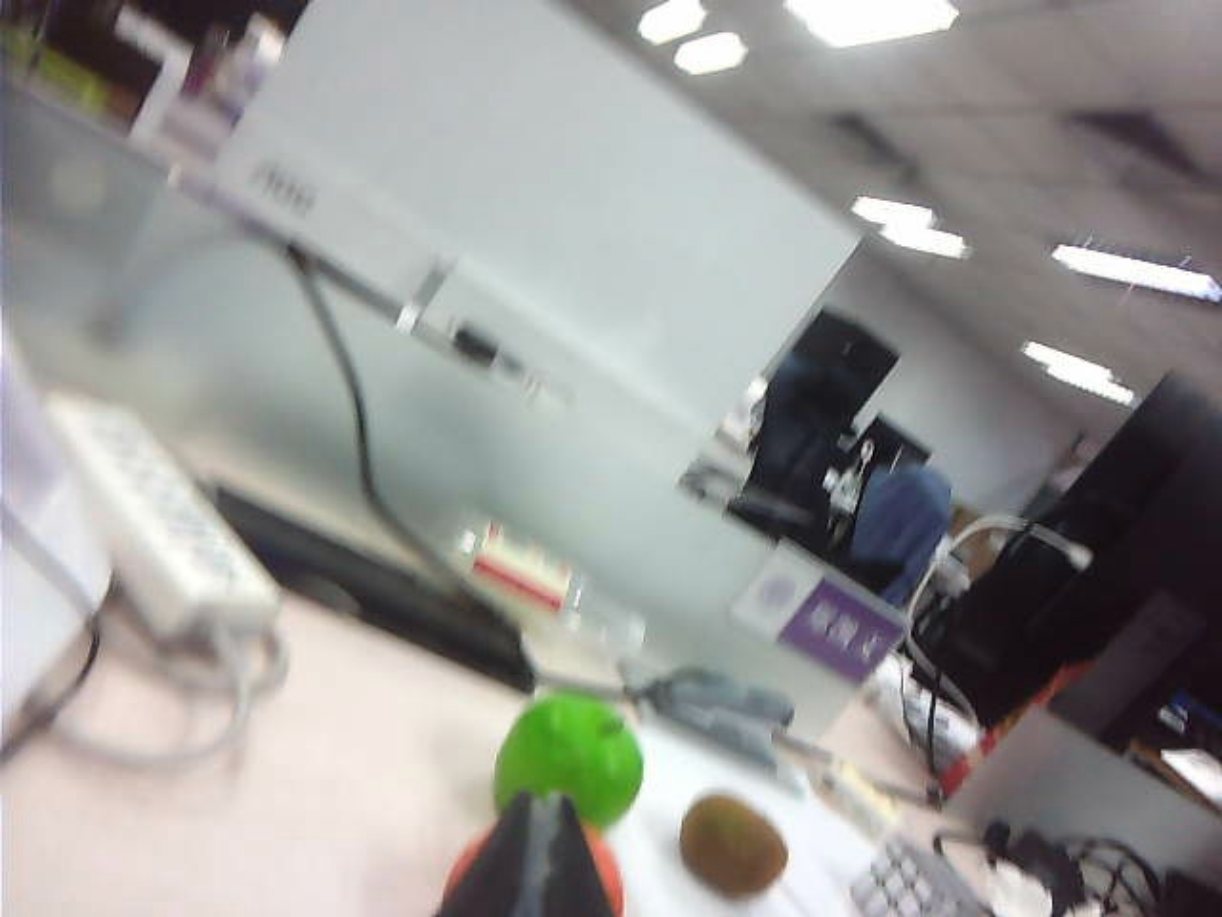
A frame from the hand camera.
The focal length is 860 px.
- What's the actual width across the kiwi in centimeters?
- 6.6 centimetres
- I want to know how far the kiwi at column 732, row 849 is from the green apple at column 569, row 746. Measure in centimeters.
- 14.9 centimetres
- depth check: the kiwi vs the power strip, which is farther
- the kiwi
